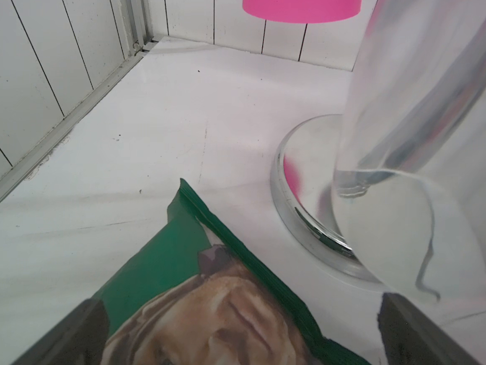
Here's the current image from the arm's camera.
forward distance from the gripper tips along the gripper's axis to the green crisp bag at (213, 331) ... 1.1cm
